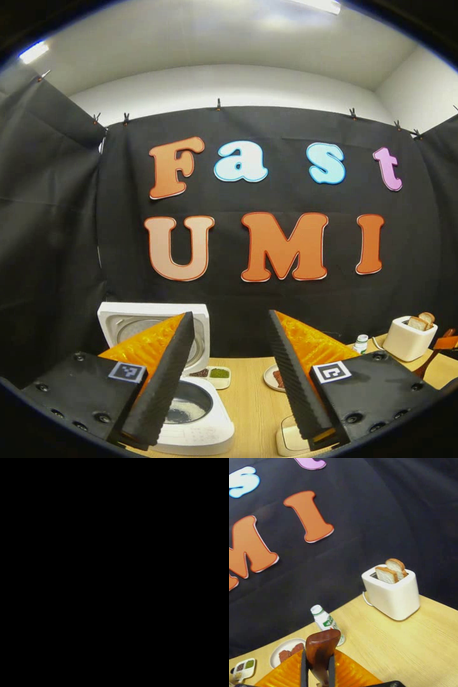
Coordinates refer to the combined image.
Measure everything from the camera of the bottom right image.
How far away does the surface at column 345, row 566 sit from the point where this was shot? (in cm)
81.0
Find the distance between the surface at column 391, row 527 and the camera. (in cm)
85.9
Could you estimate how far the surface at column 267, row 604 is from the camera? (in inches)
27.8
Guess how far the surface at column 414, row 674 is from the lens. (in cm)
25.8
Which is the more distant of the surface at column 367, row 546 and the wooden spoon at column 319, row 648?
surface at column 367, row 546
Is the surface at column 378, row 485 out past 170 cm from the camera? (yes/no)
no
